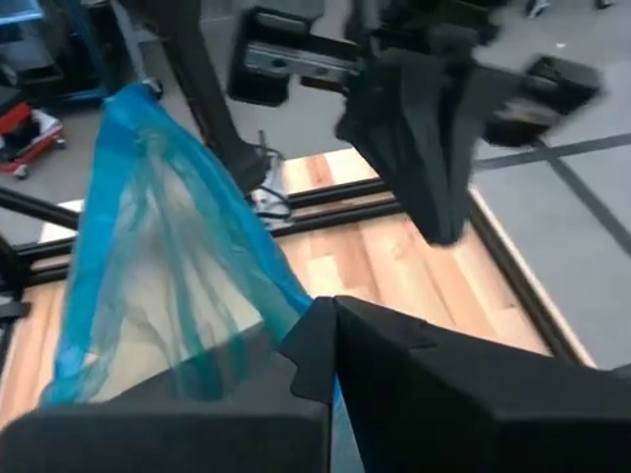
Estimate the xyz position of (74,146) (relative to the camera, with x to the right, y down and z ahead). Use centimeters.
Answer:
(-125.6, -46.8, 212.8)

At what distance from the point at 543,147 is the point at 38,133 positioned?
2.436 m

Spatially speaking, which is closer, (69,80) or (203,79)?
(203,79)

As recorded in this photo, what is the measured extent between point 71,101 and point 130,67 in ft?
1.316

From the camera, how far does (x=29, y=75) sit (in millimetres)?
2243

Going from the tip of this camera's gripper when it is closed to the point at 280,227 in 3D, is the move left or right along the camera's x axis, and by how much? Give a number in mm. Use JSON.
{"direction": "left", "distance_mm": 62}

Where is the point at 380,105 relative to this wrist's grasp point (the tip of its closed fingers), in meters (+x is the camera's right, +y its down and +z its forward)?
(0.026, -0.080, 0.090)

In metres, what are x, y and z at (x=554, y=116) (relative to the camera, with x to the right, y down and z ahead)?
(0.131, -0.066, 0.241)

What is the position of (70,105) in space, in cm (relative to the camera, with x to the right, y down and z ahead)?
(-142.4, -75.9, 237.2)

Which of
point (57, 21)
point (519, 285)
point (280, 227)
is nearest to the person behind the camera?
point (519, 285)

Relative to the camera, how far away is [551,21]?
2.795m

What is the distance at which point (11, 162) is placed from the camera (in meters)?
1.949

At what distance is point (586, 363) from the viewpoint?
52.8cm

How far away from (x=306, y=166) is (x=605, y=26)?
9.348 ft

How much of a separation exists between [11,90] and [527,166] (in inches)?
94.85

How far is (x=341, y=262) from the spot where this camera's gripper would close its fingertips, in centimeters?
55.5

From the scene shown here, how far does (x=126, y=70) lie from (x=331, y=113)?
1301 millimetres

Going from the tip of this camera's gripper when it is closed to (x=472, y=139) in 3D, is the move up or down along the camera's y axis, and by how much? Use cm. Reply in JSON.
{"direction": "up", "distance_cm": 6.3}

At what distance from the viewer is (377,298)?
0.618 meters

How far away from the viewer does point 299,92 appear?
238.6 cm

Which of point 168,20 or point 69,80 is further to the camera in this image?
point 69,80

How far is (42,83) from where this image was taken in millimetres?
2274

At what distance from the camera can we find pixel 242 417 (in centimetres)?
3.7

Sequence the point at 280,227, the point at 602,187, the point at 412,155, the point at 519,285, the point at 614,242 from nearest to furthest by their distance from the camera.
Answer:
the point at 412,155 → the point at 519,285 → the point at 280,227 → the point at 614,242 → the point at 602,187

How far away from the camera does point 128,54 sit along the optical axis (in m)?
2.541

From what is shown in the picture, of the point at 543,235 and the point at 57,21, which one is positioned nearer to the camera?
the point at 543,235

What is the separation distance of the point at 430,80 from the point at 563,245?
1.690m
